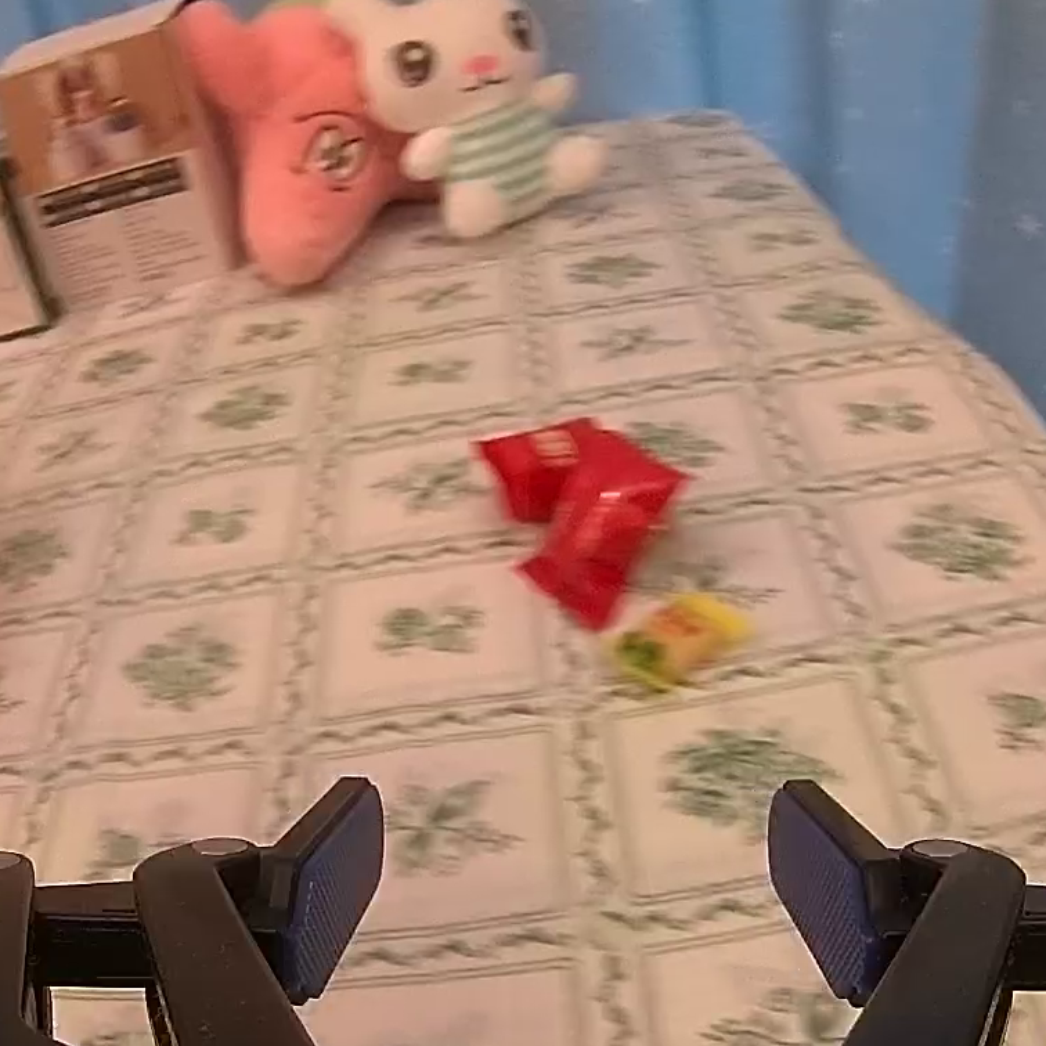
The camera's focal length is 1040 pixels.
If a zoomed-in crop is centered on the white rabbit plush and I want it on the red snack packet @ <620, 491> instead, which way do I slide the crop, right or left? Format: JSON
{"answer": "right"}
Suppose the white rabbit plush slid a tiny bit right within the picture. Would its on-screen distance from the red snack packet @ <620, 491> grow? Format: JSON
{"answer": "no"}
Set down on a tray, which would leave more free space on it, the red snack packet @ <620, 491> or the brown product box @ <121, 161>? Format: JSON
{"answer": "the red snack packet"}
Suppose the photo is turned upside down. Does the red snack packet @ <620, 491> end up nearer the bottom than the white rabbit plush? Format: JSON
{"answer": "no"}
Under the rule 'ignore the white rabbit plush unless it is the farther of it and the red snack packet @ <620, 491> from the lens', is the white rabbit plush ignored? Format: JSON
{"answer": "no"}
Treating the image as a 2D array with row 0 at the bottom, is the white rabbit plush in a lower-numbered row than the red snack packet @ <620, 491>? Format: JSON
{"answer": "no"}
